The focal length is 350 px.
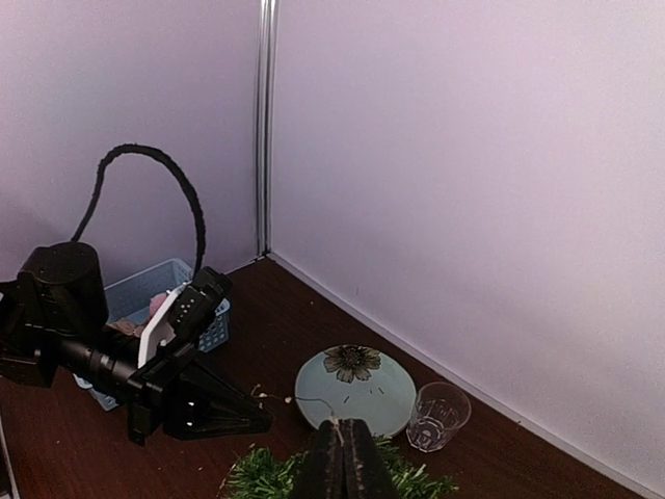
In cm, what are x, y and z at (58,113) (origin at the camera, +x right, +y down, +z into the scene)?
(-46.3, -22.2, 42.8)

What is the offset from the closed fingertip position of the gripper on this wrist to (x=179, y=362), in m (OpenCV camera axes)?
(-0.124, 0.034, 0.152)

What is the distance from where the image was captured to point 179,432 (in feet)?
0.773

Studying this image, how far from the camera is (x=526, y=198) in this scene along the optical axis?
44.2 cm

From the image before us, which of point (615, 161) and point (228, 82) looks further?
point (228, 82)

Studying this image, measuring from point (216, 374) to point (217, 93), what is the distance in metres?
0.589

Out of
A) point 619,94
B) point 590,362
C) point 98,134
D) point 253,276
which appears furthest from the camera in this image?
point 253,276

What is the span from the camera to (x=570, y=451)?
1.496 ft

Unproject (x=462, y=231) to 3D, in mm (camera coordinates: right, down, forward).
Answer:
(196, -25, 529)

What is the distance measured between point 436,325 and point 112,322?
2.091 ft

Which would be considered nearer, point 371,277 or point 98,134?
point 98,134

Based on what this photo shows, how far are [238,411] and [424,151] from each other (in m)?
0.452

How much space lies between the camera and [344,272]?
0.746 meters

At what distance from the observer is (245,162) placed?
0.782 m

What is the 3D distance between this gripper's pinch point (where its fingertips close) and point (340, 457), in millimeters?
20

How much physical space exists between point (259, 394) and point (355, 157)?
1.460ft

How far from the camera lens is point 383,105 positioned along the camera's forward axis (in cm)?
55.2

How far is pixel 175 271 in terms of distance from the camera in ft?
2.263

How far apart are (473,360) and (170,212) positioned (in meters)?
0.666

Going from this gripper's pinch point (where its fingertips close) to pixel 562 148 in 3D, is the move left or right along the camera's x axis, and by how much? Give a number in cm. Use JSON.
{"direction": "right", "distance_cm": 29.1}

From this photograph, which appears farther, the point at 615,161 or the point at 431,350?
the point at 431,350

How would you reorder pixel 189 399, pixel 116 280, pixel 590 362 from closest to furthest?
pixel 189 399
pixel 590 362
pixel 116 280

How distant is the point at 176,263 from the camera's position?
0.678 m

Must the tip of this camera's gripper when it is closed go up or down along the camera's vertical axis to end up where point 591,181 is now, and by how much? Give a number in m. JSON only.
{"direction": "up", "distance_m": 0.140}

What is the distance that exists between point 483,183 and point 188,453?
585mm

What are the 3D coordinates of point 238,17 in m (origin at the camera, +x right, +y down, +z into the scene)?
(-0.202, -0.468, 0.593)

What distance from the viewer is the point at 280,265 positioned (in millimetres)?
847
